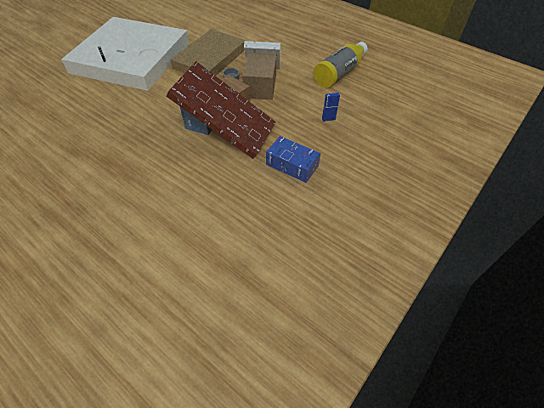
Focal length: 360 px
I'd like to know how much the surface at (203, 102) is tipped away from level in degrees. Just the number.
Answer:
30
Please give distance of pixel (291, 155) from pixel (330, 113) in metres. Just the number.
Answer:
0.163
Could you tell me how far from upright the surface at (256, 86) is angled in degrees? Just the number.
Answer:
0
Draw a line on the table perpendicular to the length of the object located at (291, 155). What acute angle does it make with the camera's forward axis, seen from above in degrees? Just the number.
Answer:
31
